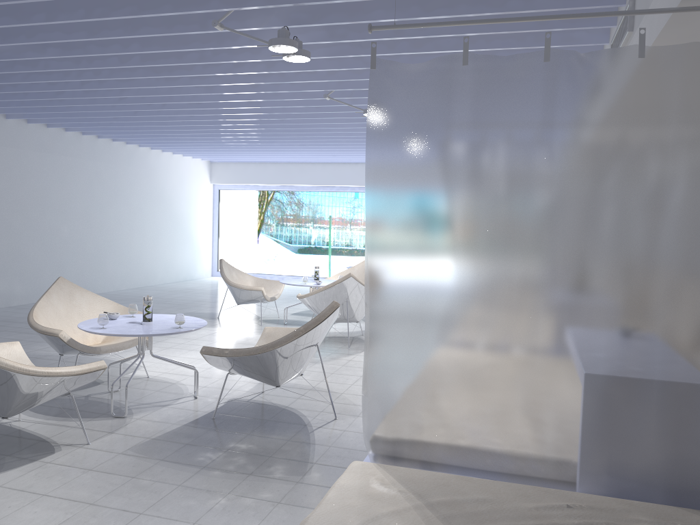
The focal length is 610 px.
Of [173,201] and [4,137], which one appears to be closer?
[4,137]

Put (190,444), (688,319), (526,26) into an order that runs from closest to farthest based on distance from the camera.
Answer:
1. (688,319)
2. (190,444)
3. (526,26)

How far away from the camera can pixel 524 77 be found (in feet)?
6.91

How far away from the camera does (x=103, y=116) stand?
24.4 feet

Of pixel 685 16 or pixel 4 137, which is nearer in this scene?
pixel 685 16

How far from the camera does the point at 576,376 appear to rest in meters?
2.11

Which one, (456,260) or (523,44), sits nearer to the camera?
(456,260)

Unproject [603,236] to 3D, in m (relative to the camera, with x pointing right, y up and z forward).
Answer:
(0.85, 0.09, 2.03)

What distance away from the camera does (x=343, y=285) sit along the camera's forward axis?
6.07 metres

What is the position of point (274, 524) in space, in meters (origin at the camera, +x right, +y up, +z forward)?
(-0.31, -1.08, 2.50)

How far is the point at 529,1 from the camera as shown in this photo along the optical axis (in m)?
3.35

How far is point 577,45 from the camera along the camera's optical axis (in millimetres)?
3950

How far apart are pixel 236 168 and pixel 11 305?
572 centimetres

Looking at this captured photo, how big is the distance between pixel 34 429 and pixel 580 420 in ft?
9.86

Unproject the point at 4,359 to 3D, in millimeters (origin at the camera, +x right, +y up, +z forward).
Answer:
(-1640, -462, 2877)

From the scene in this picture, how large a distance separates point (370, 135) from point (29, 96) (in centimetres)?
562

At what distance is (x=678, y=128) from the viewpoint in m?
1.97

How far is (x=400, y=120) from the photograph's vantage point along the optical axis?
2.21 metres

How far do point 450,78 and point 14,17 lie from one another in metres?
3.20

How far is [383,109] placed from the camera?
7.30ft

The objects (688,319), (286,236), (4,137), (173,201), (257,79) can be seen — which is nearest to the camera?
(688,319)

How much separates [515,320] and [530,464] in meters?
0.52

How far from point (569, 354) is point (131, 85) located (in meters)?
4.96
